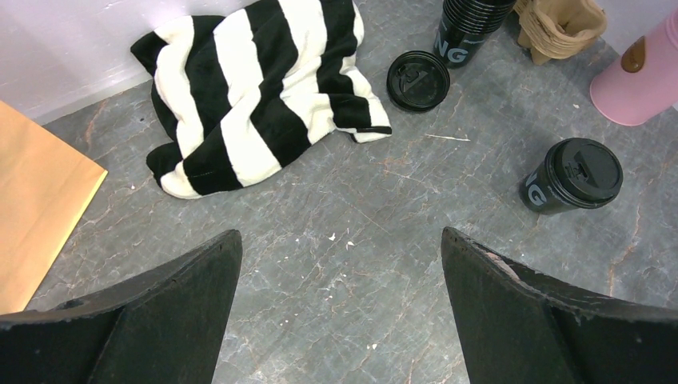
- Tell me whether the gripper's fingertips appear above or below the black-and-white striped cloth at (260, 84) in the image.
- Below.
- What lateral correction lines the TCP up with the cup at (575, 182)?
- Right: 267 mm.
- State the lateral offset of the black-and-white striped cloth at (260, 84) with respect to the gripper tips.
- Left: 106 mm.
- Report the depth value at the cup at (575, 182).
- ~392 mm.
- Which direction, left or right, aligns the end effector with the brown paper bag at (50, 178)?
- Left.
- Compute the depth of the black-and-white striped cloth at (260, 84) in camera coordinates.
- ~450 mm.
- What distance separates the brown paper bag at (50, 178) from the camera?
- ~383 mm.
